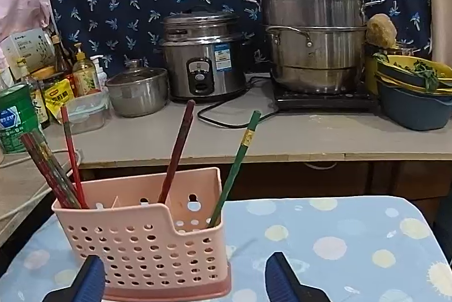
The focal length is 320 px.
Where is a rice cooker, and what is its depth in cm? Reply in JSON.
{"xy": [201, 45], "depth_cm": 80.4}
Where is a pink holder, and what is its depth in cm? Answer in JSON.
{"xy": [158, 252], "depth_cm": 33.7}
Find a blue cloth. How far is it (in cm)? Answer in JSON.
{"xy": [113, 8], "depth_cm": 105.4}
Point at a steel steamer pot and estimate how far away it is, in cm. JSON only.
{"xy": [314, 18], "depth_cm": 61.5}
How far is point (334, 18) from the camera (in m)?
0.604
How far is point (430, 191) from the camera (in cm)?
66.1
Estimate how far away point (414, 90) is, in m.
0.539
